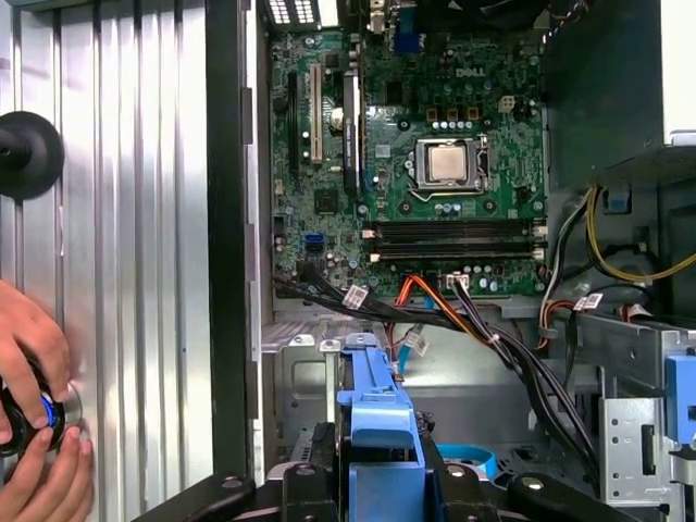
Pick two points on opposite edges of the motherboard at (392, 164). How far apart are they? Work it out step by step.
True size ≈ 24.4 cm
Edges: (272, 164), (543, 164)
Size in the image = 543 - 272 = 271 px
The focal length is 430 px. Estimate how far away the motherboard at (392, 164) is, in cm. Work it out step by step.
Depth = focal length · true size / size in the image = 430 · 24.4 / 271 = 38.7 cm
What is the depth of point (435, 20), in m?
0.33
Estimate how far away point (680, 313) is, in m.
0.36
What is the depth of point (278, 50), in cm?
39.0
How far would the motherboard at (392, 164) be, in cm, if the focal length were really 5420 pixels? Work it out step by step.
Depth = focal length · true size / size in the image = 5420 · 24.4 / 271 = 488.0 cm
